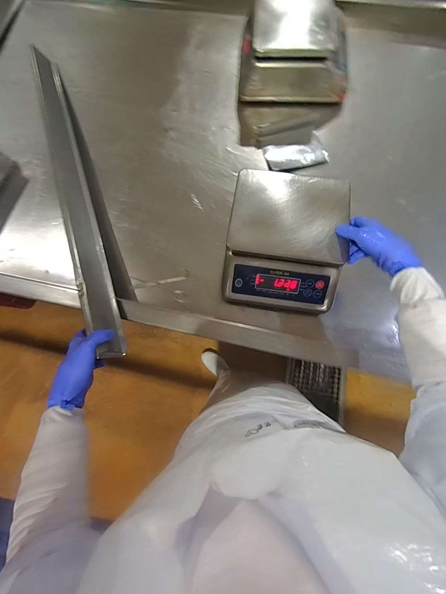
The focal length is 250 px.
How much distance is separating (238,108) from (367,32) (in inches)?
15.05

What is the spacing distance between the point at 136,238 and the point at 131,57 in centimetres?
65.2

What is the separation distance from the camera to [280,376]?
1272 mm

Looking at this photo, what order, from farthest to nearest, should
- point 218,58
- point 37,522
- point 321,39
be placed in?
point 218,58
point 321,39
point 37,522

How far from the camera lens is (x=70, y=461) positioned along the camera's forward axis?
0.343m

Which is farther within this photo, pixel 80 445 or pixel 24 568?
pixel 80 445

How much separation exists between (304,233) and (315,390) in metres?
1.042

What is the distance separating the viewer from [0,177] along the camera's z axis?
2.134ft

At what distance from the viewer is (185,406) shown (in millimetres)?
1183

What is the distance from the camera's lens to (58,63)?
805 mm

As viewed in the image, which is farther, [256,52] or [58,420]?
[256,52]

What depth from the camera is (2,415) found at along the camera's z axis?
4.169ft

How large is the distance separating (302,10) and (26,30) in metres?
0.902

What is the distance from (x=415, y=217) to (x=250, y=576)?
29.32 inches

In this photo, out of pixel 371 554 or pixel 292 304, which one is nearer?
pixel 371 554

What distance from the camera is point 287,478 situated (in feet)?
0.520

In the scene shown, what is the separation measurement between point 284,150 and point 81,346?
649 mm

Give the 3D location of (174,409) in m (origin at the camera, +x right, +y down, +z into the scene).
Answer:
(-0.226, 0.521, 1.171)

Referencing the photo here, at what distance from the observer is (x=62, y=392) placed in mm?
371

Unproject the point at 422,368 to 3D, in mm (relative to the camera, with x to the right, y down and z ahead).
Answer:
(269, 96, 339)

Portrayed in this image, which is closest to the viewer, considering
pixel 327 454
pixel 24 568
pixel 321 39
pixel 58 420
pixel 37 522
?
pixel 327 454

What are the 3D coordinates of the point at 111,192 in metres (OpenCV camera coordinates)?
(-0.281, -0.263, 0.635)

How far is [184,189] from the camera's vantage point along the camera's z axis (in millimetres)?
641
